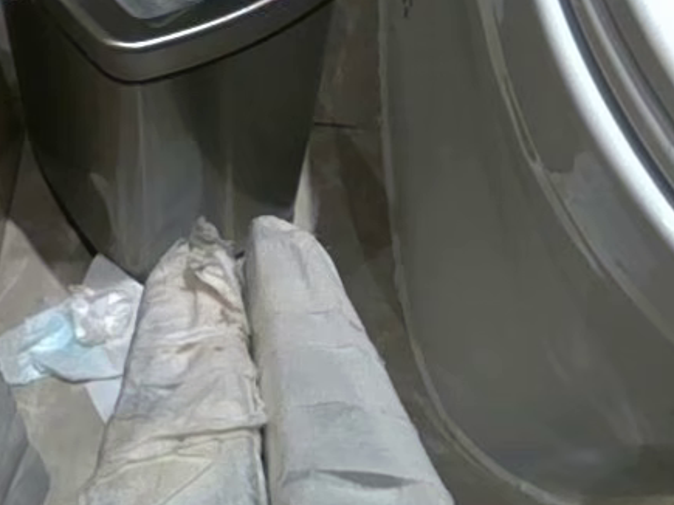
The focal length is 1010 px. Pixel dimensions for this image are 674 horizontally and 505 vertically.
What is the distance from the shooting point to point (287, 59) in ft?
2.124

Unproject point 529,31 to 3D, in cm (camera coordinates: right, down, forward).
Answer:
(8.0, -9.4, 46.5)

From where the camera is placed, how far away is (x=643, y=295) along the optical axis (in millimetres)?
418

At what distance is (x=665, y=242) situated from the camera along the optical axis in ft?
1.289

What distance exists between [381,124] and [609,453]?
40.0cm

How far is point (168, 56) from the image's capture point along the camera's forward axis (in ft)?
1.936

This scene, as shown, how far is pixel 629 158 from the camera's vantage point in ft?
1.327

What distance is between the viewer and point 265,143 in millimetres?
703

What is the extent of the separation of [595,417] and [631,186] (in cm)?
20.7

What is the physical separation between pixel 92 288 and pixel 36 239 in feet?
0.246

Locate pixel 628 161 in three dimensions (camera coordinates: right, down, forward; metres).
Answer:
(0.105, -0.032, 0.404)

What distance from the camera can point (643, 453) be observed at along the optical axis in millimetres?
552

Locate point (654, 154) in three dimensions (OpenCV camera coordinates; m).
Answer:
(0.112, -0.034, 0.395)

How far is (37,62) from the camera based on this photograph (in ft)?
2.153

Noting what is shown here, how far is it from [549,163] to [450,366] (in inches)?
11.45

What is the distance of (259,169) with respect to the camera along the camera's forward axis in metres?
0.724

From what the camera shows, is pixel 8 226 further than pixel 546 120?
Yes

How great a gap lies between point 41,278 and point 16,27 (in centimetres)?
22.6

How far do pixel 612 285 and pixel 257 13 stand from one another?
26.7cm

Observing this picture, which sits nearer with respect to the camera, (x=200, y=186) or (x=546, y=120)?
(x=546, y=120)
